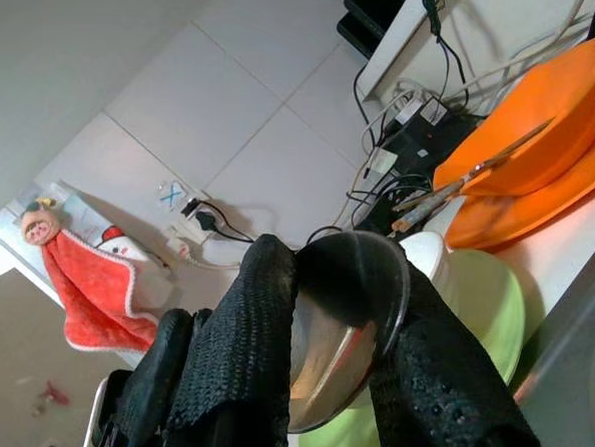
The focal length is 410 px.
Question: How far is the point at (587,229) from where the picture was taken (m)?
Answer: Maybe 0.264 m.

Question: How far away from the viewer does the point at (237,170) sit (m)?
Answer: That's 0.858 m.

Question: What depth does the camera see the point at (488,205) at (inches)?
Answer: Roughly 16.0 in from the viewpoint.

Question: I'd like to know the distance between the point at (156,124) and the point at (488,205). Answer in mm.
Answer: Roughly 696 mm.

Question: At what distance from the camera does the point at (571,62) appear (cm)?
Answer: 35.2 cm or so.

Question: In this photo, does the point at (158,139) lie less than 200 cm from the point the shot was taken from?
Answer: yes

